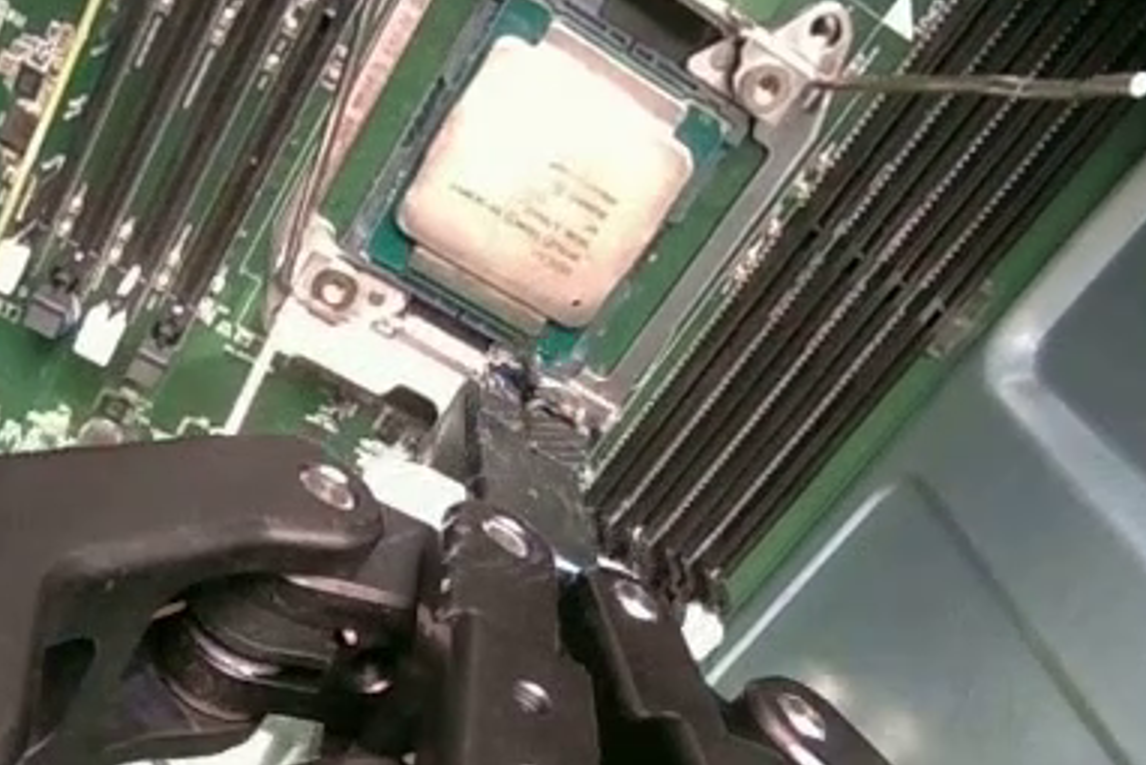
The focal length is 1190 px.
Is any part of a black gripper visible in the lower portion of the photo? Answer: Yes, part of a black gripper is visible there.
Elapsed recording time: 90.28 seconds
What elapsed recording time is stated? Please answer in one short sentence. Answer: The stated elapsed recording time is 90.28 seconds.
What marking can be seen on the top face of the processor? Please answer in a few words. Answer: Several lines of small printed text
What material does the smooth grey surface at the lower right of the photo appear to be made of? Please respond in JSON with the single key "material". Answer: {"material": "metal"}
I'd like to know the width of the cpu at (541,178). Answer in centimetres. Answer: 4.2 cm
